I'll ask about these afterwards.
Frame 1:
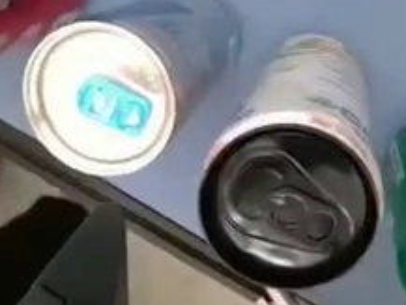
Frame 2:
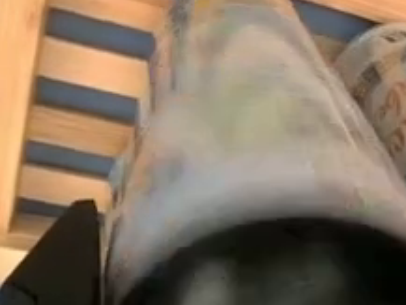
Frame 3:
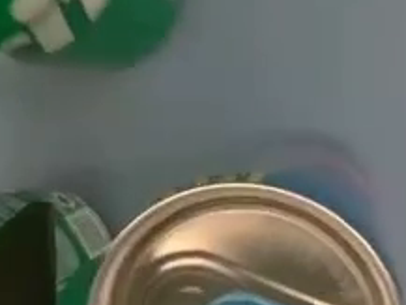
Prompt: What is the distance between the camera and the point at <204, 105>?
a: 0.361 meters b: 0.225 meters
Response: b

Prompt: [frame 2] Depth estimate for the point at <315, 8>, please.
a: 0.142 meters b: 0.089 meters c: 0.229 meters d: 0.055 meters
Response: c

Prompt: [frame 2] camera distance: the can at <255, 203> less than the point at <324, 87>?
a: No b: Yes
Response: b

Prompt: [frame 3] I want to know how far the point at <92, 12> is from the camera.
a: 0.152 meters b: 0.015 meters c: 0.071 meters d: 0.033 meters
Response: a

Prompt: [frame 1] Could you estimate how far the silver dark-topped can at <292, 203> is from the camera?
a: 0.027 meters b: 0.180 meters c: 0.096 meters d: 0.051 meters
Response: b

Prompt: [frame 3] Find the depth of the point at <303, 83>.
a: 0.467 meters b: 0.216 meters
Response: b

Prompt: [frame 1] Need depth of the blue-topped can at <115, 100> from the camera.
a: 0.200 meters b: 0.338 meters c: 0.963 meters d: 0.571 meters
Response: a

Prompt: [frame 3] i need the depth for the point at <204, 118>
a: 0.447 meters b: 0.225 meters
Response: b

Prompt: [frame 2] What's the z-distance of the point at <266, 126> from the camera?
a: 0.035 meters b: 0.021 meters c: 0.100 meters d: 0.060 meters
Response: c

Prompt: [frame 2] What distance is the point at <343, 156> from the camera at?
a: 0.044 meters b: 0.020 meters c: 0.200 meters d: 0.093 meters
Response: d

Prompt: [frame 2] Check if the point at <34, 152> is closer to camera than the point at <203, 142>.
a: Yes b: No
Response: b

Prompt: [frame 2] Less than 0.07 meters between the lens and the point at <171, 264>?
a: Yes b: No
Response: b

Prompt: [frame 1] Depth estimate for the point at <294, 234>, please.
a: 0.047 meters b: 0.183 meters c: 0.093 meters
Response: b

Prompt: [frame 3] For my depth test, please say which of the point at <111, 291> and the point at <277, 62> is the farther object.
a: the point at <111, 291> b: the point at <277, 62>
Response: b

